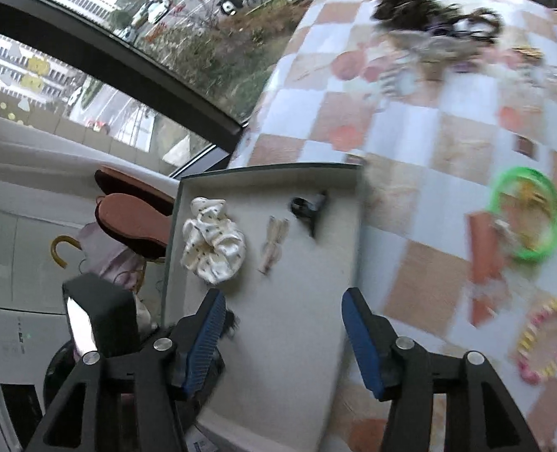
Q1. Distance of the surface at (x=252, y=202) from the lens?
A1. 10.7 inches.

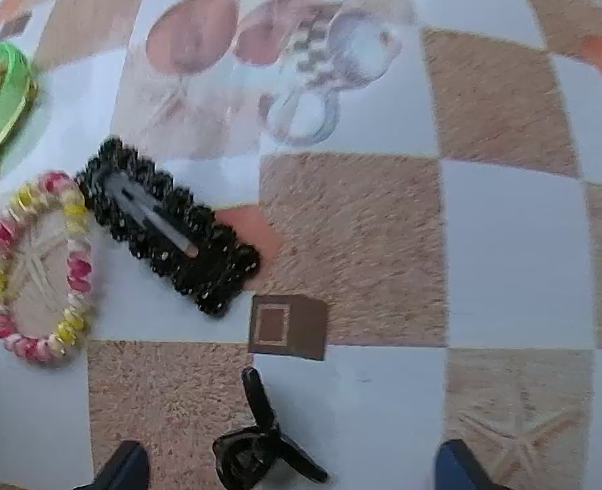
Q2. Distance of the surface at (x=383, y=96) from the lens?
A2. 6.0 inches.

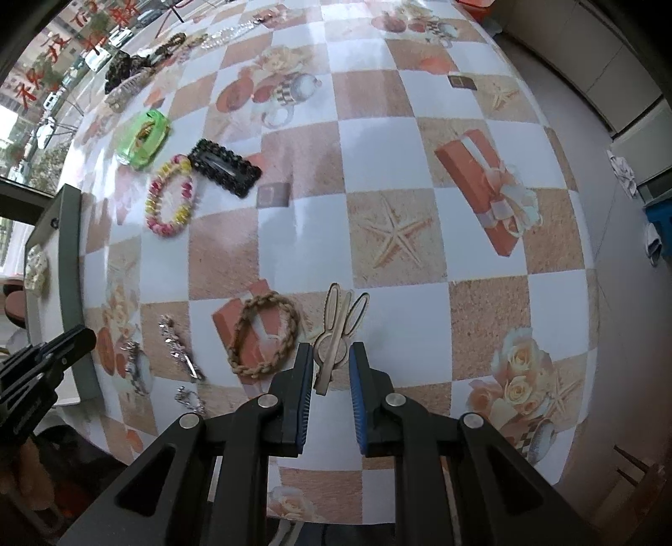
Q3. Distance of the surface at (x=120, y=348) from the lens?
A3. 7.7 inches.

